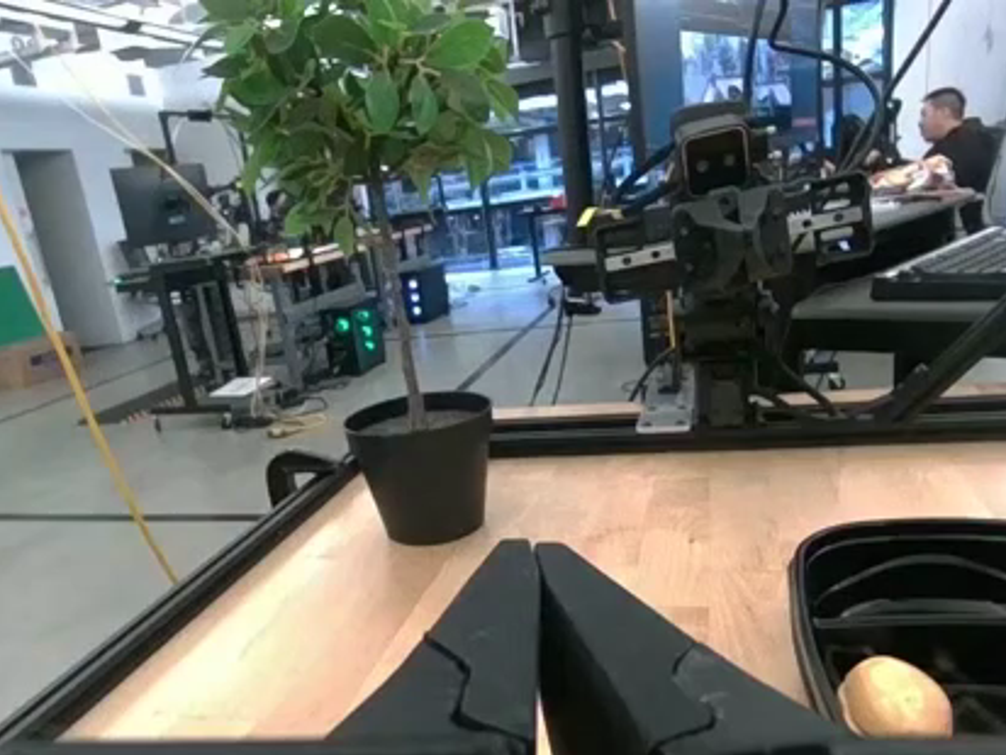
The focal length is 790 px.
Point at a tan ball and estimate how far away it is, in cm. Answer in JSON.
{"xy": [895, 705], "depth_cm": 32.0}
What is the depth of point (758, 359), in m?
0.722
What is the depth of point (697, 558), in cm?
54.1
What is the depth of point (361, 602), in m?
0.550
